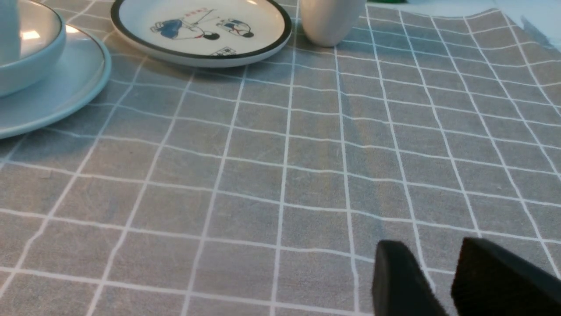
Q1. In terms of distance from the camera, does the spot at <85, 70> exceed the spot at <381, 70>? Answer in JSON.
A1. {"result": false}

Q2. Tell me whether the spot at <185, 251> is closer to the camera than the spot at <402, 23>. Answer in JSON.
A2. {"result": true}

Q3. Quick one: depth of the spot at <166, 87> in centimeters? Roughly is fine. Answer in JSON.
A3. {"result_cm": 36}

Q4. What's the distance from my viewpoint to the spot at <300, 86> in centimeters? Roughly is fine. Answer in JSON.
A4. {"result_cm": 40}

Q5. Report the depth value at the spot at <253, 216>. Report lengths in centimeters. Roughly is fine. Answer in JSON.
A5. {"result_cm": 27}

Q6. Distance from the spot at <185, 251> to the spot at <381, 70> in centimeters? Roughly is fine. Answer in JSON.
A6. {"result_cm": 30}

